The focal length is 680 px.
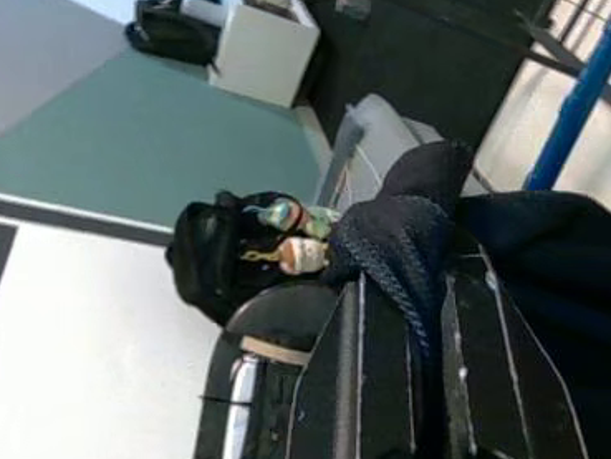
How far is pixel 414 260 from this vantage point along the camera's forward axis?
88mm

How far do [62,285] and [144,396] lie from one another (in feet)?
0.98

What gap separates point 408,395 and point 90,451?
3.850 ft

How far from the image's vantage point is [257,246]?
128.5cm

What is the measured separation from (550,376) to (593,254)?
0.128ft

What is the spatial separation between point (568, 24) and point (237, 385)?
0.98 metres

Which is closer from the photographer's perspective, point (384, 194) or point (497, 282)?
point (497, 282)

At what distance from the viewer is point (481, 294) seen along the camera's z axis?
8.3cm

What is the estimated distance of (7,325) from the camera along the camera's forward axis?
1.27 meters

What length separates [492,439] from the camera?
0.225ft

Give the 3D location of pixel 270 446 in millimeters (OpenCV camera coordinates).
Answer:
(-41, 267, 866)

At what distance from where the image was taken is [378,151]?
130.1cm

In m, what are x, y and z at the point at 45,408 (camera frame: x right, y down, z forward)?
(-0.427, 0.292, 1.170)

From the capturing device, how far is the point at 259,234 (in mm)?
1310

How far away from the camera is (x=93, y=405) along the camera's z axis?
120.3cm

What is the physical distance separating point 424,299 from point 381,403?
1.7 cm

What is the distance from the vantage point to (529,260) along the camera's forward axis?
0.11 meters

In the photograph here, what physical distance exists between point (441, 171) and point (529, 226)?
0.02 metres

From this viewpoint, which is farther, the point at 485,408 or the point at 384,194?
the point at 384,194

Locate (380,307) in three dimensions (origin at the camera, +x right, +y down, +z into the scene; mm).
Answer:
(9, 9, 83)
